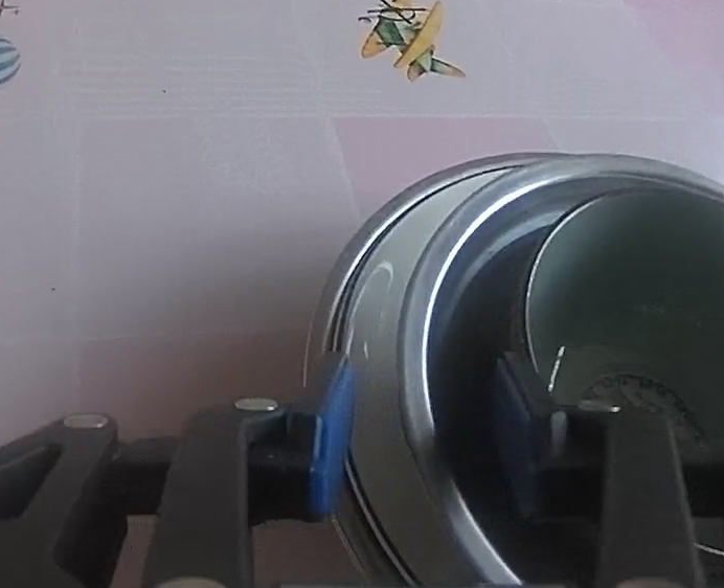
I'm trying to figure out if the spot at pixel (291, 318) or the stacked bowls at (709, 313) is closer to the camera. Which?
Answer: The stacked bowls at (709, 313)
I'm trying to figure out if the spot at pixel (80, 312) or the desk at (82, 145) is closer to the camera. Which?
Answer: The spot at pixel (80, 312)
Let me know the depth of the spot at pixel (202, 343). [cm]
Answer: 24.4 centimetres
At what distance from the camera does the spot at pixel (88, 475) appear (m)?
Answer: 0.084 metres
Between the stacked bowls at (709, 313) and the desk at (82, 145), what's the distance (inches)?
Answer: 9.0 inches
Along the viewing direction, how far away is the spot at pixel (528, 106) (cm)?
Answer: 35.1 centimetres
